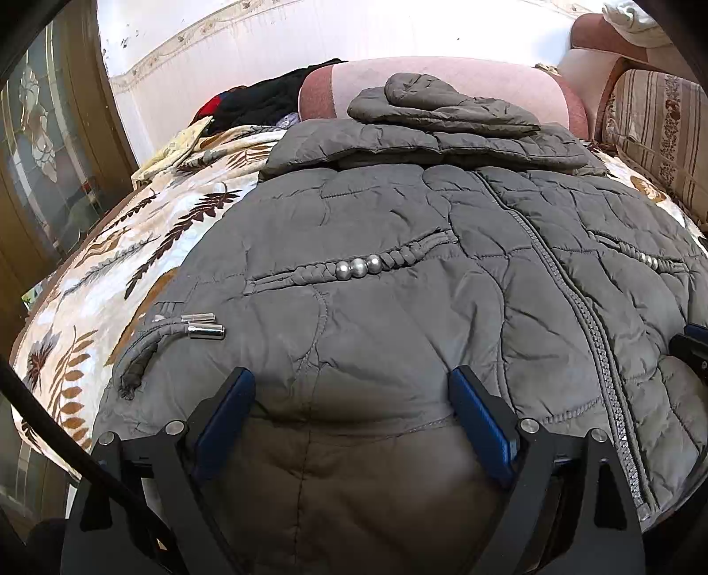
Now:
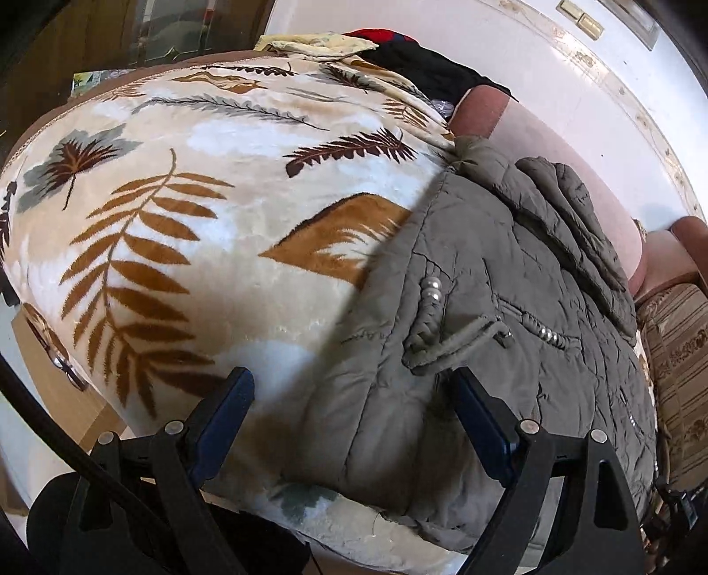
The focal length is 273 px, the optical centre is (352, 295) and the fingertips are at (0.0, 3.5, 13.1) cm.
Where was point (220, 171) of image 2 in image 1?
[93, 324]
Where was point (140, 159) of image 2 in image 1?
[62, 343]
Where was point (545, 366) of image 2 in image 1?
[338, 315]
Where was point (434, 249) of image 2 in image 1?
[177, 287]
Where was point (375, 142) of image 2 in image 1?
[190, 217]
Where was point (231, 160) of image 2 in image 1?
[99, 311]
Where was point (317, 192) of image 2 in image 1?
[137, 298]
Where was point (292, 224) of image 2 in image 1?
[120, 334]
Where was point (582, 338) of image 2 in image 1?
[451, 226]
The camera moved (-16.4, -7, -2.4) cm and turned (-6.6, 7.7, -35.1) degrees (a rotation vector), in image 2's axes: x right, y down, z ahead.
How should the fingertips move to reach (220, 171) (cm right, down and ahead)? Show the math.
In image 1: (93, 324)
Lens distortion: too large to triangulate
Depth by eye ≈ 17.1 cm
Right of the camera ≈ -9.9 cm
Down from the camera ≈ -9.3 cm
Offset = (right, down, depth) - fingertips = (-9.9, -9.3, 17.1) - (0.0, 3.5, 13.1) = (-9.9, -12.8, 4.0) cm
Is that point where the fingertips would close? no
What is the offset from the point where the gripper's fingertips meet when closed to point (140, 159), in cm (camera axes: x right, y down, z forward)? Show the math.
In image 1: (62, 343)
Lens distortion: too large to triangulate
Depth by eye ≈ 14.8 cm
Right of the camera ≈ -17.1 cm
Down from the camera ≈ -10.9 cm
Offset = (right, down, depth) - fingertips = (-17.1, -10.9, 14.8) - (0.0, 3.5, 13.1) = (-17.1, -14.4, 1.7) cm
Is that point where the fingertips would close? no
